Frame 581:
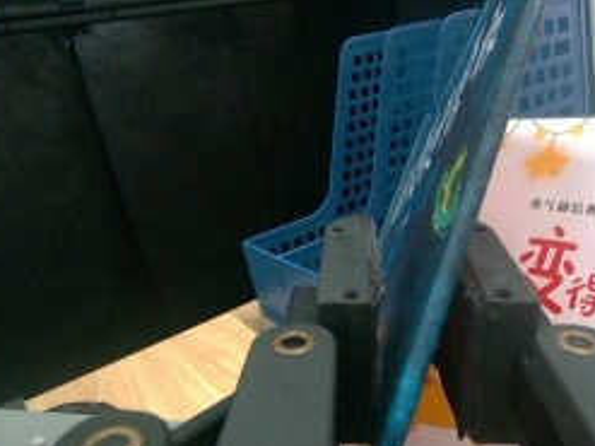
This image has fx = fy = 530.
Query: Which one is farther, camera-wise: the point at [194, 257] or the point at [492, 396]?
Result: the point at [194, 257]
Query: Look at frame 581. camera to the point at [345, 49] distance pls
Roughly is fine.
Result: 0.6 metres
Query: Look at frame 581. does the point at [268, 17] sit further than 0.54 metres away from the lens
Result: yes
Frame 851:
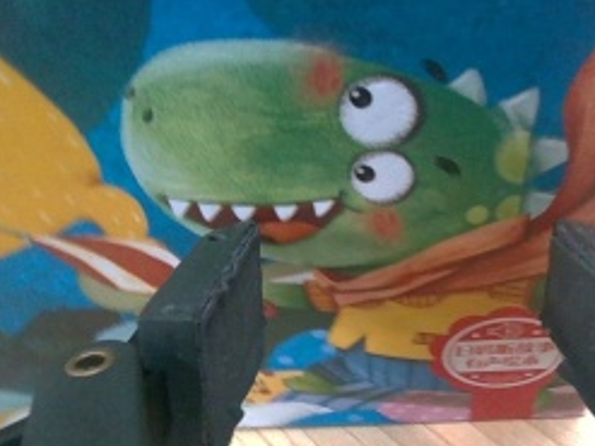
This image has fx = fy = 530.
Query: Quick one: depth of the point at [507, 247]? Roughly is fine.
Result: 0.1 metres
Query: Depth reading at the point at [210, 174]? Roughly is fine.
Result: 0.1 metres
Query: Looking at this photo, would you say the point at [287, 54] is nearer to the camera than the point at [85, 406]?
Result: no
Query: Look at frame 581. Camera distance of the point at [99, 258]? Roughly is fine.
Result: 1.2 metres
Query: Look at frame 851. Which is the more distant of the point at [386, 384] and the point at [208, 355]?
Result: the point at [386, 384]
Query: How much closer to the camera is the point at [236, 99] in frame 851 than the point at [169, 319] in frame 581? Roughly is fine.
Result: 1.3 metres
